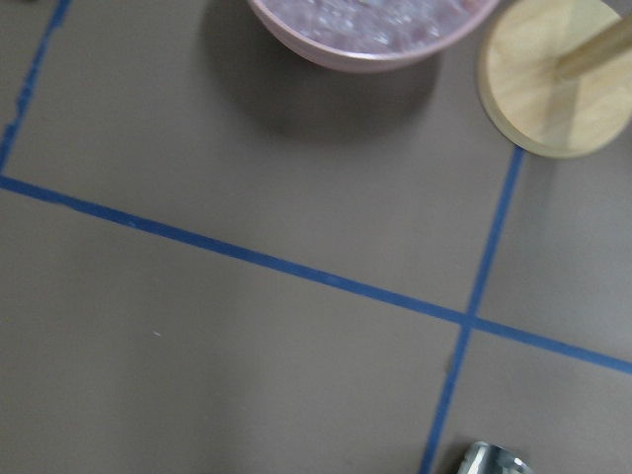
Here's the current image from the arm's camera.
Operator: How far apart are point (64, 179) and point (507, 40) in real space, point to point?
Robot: 0.381 m
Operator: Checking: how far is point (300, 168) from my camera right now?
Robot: 0.376 m
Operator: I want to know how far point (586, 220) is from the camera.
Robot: 0.402 m
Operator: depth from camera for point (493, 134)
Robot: 0.396 m
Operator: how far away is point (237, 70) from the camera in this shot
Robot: 0.375 m
